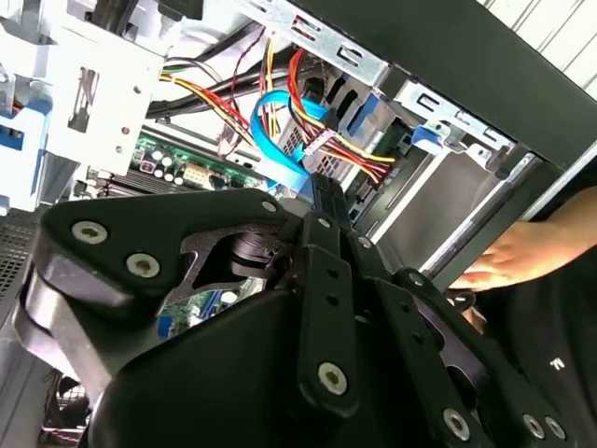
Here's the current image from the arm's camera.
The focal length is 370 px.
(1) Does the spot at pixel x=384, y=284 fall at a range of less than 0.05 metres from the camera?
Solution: No
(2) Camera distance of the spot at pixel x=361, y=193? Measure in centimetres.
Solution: Around 22.6 centimetres
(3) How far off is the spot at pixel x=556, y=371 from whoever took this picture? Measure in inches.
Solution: Around 23.9 inches
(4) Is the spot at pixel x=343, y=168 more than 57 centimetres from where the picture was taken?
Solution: No
